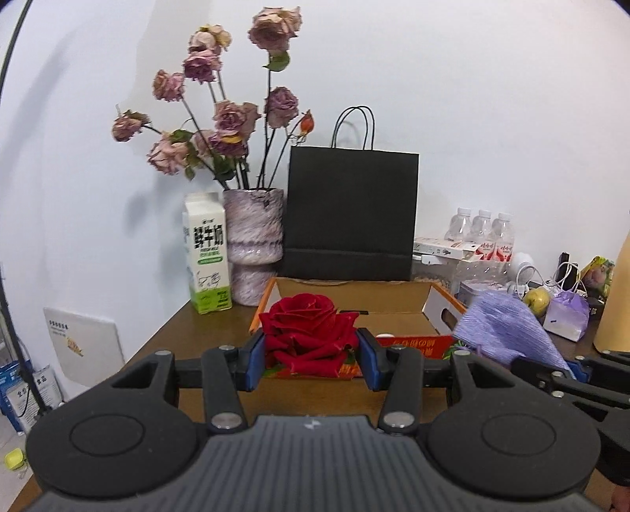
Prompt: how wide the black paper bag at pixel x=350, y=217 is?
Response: Something like 25.0 cm.

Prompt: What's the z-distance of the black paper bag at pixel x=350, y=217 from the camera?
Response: Estimated at 55.9 cm.

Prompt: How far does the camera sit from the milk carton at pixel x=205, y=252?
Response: The milk carton at pixel x=205, y=252 sits about 53.4 cm away.

